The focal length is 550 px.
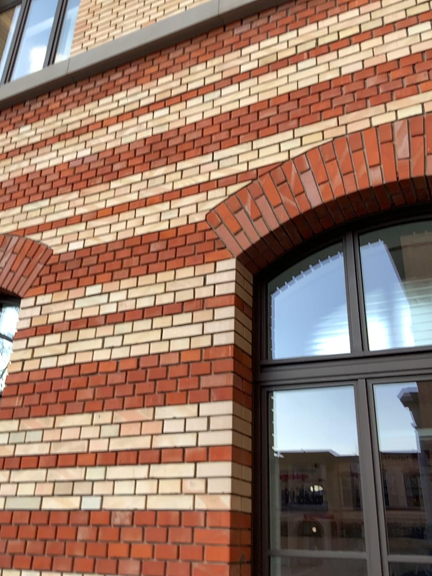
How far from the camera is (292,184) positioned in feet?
10.0

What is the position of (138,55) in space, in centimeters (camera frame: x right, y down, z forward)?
(-59, -175, 415)

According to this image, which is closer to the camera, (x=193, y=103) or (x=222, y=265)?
(x=222, y=265)

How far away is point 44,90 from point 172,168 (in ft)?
5.78

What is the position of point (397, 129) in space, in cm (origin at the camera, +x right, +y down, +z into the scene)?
(95, -83, 288)

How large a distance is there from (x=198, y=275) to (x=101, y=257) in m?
0.76

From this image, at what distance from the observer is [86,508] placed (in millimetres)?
2833

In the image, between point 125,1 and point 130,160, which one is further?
point 125,1

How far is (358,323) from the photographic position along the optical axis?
9.57ft

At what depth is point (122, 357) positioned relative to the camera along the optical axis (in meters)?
3.10

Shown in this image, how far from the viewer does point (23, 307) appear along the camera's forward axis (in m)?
3.63

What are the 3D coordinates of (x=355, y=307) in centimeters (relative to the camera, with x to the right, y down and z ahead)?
(74, 10, 294)

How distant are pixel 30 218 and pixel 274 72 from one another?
1.96 meters

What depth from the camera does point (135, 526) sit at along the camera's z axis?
8.76 ft

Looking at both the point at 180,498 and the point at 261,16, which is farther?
the point at 261,16

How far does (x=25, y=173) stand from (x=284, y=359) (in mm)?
2498

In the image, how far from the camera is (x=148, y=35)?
160 inches

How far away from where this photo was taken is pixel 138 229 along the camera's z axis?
3436 millimetres

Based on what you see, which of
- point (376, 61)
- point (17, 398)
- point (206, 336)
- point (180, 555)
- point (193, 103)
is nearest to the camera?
point (180, 555)

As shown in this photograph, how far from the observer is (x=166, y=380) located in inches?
115

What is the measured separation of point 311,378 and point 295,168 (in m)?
1.15

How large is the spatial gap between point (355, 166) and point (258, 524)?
1.90 metres

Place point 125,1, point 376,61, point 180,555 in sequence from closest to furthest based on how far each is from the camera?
point 180,555, point 376,61, point 125,1
